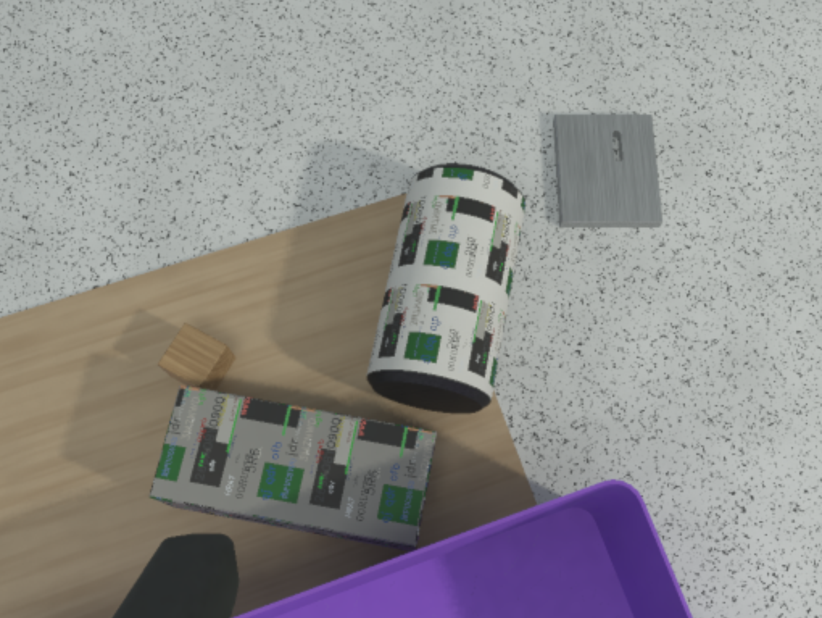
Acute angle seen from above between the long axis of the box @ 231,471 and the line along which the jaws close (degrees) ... 11°
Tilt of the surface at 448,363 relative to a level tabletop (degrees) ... 14°
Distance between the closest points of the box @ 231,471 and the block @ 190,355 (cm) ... 0.5 centimetres
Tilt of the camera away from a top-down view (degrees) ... 18°
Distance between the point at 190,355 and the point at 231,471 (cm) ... 7.5 centimetres
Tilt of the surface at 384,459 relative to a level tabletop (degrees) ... 0°
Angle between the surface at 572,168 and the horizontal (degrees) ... 0°
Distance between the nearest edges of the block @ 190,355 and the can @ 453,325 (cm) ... 7.7 centimetres
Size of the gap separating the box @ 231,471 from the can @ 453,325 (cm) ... 1.9 centimetres
